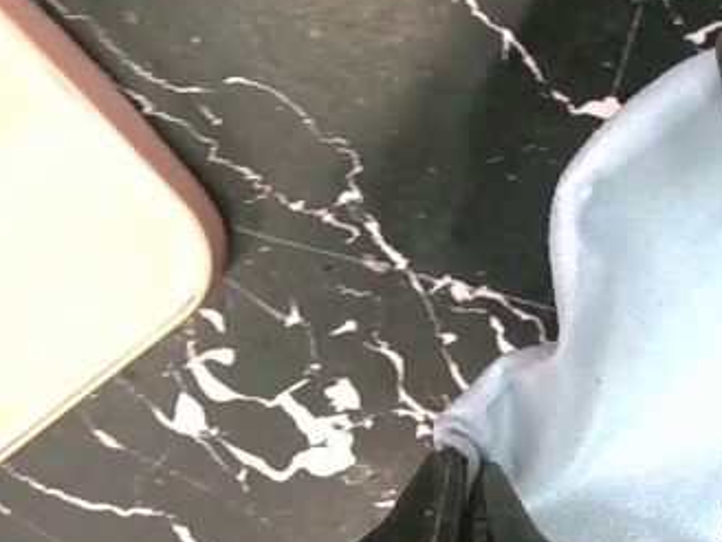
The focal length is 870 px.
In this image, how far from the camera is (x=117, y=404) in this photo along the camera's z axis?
190mm

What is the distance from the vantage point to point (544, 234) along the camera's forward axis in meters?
0.17

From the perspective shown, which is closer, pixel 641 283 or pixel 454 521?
pixel 454 521

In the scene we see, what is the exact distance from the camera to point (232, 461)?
0.19m

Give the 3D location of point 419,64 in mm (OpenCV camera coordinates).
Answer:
(11, -36, 158)

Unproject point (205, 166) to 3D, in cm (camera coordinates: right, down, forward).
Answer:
(-2.9, -1.9, 16.9)

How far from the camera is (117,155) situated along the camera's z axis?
154mm

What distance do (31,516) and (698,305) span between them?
0.508 feet

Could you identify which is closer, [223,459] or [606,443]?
[606,443]

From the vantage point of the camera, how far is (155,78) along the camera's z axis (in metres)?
0.17

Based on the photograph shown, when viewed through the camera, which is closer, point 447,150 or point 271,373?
point 447,150

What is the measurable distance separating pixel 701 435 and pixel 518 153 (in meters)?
0.06

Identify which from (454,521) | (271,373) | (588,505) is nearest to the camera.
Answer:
(454,521)

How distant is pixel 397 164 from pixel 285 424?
6.2 centimetres

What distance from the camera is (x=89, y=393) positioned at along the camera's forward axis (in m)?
0.19

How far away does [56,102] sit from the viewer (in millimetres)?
152

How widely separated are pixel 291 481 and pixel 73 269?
6.5cm

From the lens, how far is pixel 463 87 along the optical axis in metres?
0.16

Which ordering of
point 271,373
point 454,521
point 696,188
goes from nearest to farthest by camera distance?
point 454,521, point 696,188, point 271,373

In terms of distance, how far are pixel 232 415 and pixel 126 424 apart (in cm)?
2.3

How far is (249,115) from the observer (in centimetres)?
16.5

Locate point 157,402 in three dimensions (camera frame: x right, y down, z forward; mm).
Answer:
(-43, 28, 189)

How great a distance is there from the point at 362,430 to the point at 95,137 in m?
0.08
